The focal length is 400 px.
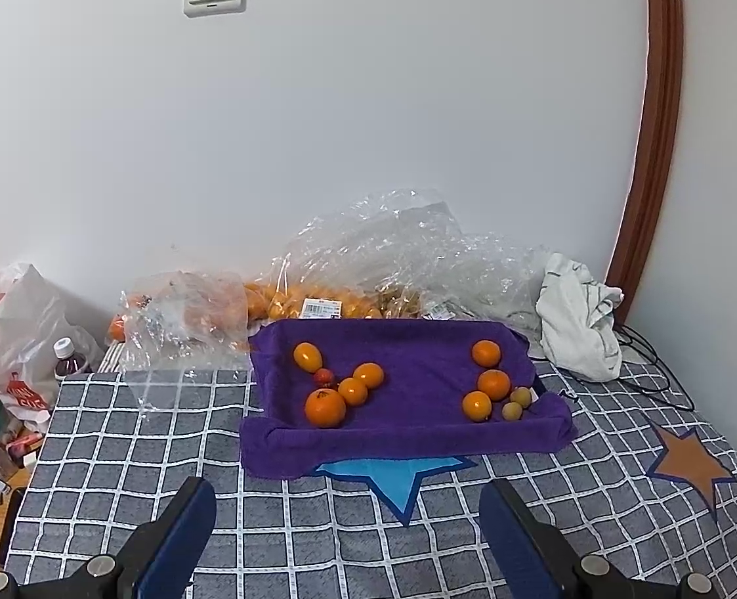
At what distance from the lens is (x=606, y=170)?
67.5cm

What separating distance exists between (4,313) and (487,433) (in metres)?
0.650

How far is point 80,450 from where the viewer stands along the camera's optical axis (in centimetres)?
33.1

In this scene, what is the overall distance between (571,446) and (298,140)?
1.821 ft

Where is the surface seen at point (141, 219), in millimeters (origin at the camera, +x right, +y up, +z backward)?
(-356, 142, -566)

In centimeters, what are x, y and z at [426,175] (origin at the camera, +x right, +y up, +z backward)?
(9.3, 20.4, -63.2)

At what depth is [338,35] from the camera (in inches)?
19.97

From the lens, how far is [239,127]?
0.543m

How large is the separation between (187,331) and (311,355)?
0.165 meters

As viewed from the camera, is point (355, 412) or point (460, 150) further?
point (460, 150)

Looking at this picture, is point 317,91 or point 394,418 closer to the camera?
point 394,418

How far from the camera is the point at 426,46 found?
0.536 m

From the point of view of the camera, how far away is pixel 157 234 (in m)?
0.584

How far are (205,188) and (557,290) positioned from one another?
0.567 metres

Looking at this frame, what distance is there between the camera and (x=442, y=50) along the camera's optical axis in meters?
0.541

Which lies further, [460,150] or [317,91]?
[460,150]

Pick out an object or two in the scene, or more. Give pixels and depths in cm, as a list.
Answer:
- purple towel-lined tray (407,439): 37.2 cm
- largest (325,408): 39.4 cm
- white cloth (578,321): 53.3 cm

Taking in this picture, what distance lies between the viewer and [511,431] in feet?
1.287
